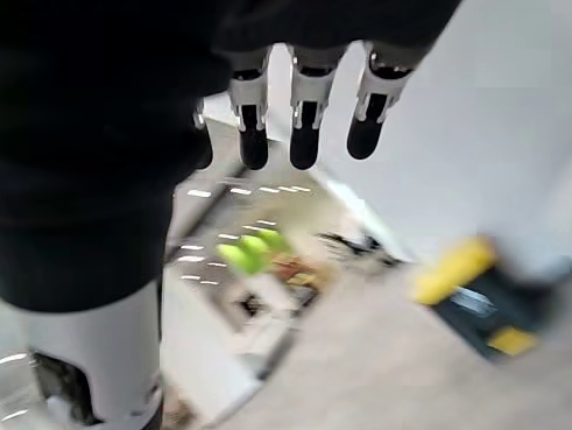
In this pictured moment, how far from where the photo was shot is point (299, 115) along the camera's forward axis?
173 mm

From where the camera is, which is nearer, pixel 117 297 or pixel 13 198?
pixel 13 198

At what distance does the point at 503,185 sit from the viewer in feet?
3.680

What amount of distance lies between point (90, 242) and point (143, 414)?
3.87 inches

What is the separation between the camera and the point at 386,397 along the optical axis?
1.414 metres

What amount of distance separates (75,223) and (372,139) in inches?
7.61

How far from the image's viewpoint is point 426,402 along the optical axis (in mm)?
1234

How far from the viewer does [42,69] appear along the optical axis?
46mm

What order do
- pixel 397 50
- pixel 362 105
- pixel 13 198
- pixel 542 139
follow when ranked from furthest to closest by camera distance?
pixel 542 139 → pixel 362 105 → pixel 397 50 → pixel 13 198

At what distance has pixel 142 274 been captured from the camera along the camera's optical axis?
0.339ft

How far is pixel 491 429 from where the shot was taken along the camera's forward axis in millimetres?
992

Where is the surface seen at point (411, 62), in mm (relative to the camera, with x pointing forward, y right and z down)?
(104, 32, -39)

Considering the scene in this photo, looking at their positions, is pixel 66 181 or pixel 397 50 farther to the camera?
pixel 397 50

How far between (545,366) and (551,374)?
0.088 ft

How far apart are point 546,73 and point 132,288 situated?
1.201 metres

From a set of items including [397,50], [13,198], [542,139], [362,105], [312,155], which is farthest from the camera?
[542,139]

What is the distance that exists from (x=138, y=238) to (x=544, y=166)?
119.3cm

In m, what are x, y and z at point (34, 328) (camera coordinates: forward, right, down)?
(0.095, -0.071, 0.032)

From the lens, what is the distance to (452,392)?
3.907 ft

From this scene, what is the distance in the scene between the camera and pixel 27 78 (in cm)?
4.6

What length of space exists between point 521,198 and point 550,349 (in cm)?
40.3

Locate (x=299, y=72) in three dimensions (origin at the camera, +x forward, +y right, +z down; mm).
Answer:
(147, 5, -55)
